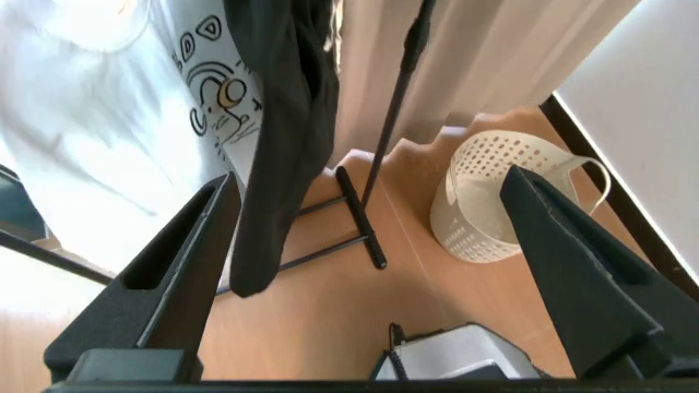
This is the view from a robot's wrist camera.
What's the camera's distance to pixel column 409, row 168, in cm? 140.8 centimetres
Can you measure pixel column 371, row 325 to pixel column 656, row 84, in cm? 113.4 centimetres
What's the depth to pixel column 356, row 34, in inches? 29.7 inches
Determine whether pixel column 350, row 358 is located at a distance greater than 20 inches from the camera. yes
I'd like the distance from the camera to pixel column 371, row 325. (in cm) 116.1 centimetres
